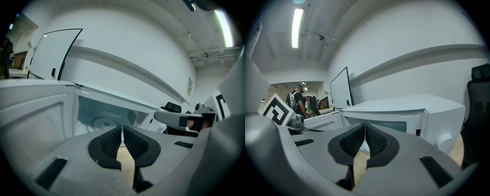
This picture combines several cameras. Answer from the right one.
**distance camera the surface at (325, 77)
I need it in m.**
approximately 2.366 m

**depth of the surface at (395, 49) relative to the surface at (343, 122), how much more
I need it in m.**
approximately 0.313 m

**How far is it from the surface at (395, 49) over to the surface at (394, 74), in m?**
approximately 0.350 m

